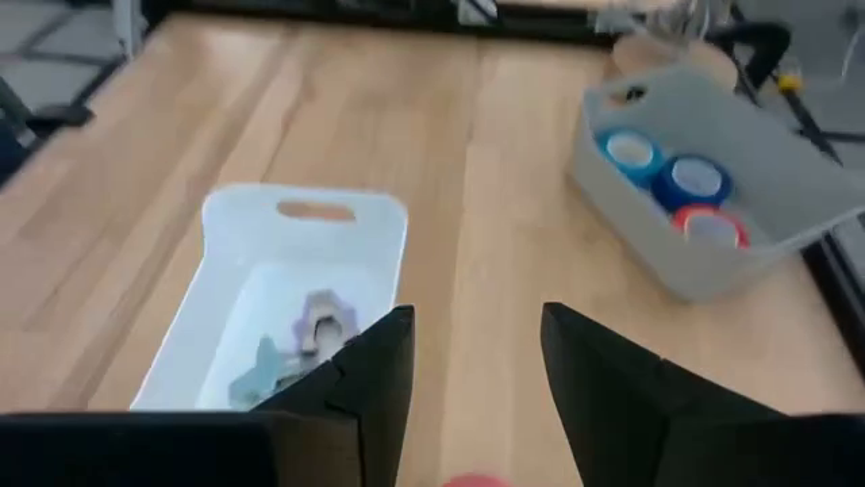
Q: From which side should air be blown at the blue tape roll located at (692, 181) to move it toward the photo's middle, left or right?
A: Right
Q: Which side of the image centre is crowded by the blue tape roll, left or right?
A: Right
